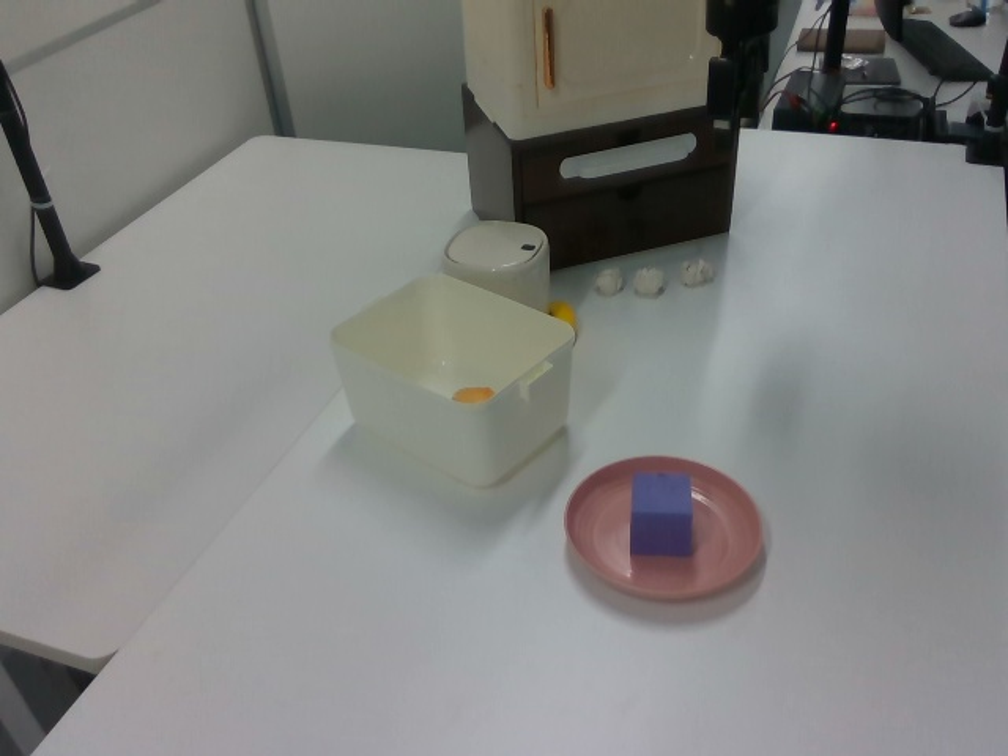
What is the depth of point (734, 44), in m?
1.005
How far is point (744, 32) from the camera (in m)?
0.995
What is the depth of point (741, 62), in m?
1.017
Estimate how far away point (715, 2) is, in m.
0.994
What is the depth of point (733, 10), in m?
0.986
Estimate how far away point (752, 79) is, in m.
1.101
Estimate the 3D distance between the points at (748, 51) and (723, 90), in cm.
6.9
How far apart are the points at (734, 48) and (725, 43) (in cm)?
1.1
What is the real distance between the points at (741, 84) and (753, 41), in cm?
5.7
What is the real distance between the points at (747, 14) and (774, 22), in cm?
3.8
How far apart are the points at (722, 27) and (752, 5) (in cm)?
3.7
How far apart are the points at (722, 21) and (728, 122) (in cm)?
10.3
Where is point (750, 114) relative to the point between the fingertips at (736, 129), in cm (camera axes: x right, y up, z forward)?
2.3, 2.5, 2.7
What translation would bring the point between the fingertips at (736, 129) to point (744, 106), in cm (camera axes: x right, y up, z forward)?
1.5, 3.4, 2.5
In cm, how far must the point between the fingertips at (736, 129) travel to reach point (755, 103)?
4.7
